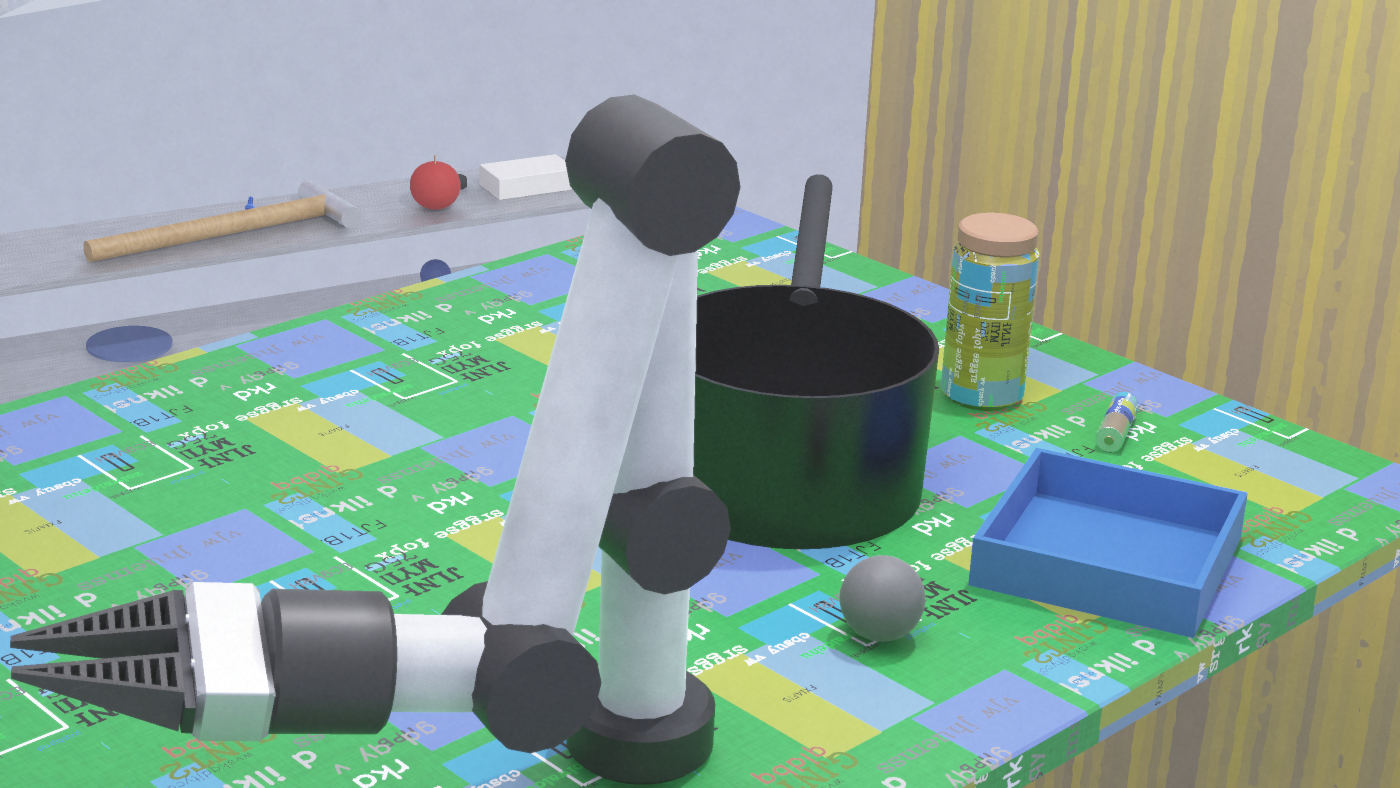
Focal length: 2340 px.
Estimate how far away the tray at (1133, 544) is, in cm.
154.4
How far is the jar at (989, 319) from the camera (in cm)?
179.6
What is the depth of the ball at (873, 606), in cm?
145.9
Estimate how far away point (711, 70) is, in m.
5.767
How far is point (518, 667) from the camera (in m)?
1.180
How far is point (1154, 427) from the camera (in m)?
1.798
